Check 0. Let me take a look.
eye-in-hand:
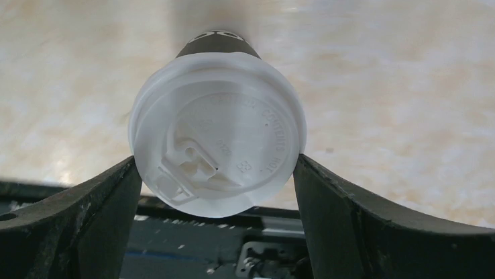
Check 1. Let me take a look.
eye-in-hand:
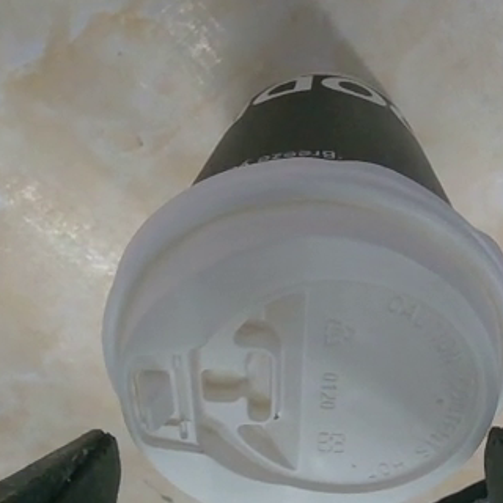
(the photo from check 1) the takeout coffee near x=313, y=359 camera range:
13 cm
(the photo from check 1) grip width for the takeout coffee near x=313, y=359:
8 cm
